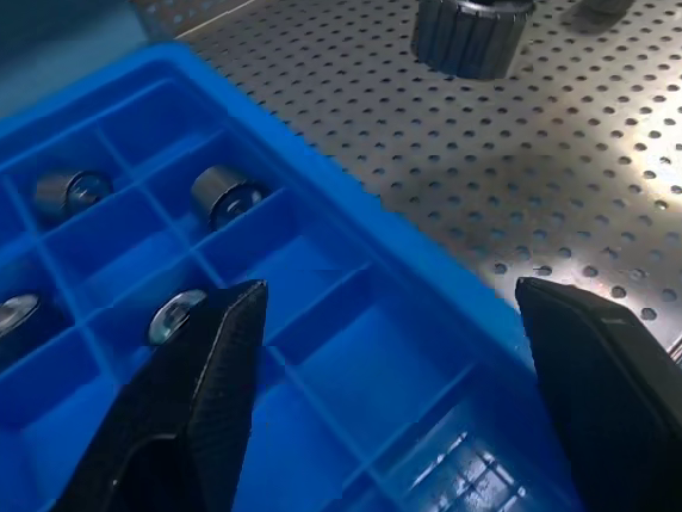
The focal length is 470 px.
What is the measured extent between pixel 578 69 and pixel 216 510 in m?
0.33

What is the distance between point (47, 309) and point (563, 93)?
31.2 cm

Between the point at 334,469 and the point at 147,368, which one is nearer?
the point at 147,368

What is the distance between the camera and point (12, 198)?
0.788ft

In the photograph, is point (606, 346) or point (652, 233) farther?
point (652, 233)

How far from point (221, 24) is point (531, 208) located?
0.30m

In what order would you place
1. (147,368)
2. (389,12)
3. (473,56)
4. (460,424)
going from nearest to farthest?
(147,368) < (473,56) < (460,424) < (389,12)

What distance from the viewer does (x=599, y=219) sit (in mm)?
236

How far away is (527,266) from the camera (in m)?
0.23

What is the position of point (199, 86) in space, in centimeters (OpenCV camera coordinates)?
(-7.2, -8.7, 24.0)

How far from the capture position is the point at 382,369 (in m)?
0.19

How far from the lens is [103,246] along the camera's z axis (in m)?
0.24

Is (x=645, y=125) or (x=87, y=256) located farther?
(x=645, y=125)

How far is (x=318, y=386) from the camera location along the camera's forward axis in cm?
18.8

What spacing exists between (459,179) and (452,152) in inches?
0.88

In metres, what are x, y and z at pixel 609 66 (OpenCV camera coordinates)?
(0.176, -0.124, 0.302)

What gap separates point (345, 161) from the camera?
279mm

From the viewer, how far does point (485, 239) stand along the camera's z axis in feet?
0.78

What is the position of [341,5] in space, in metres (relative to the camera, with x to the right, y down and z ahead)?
(0.001, -0.207, 0.385)

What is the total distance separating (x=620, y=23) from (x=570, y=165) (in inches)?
6.00

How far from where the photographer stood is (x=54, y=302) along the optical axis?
0.22 metres

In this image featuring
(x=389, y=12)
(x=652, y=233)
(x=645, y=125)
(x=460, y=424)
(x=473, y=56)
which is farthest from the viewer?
(x=389, y=12)

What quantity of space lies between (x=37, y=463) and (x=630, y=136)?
1.099 ft
